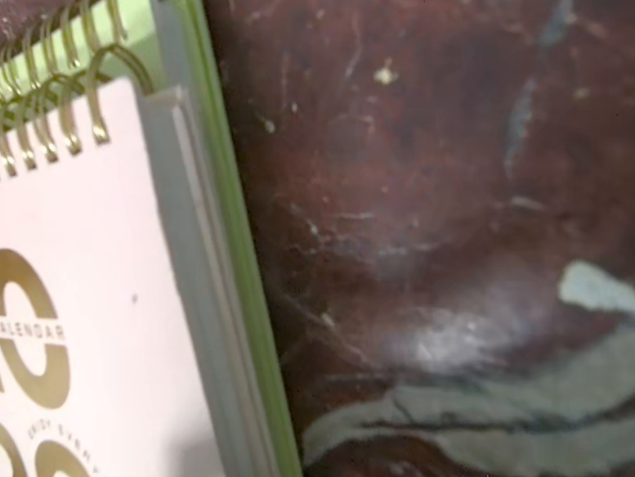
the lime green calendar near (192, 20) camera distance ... 10cm.
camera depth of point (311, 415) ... 11cm.
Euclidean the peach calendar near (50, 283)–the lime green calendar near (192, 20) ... 6cm.
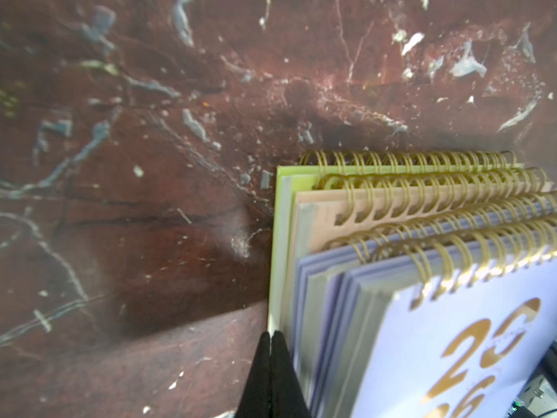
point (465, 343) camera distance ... 9cm.
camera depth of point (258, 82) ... 8cm.
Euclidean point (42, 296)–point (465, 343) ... 15cm.
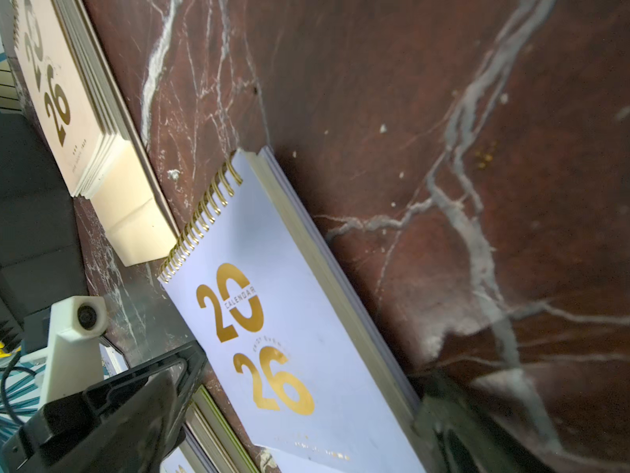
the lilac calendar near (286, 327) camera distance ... 11cm.
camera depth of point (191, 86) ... 12cm.
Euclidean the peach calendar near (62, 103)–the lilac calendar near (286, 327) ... 23cm.
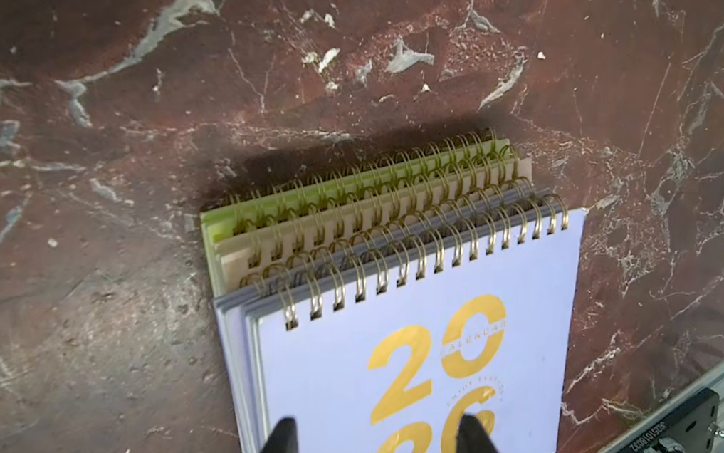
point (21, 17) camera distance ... 14cm.
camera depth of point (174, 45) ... 17cm.
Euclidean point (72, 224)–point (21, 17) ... 6cm.
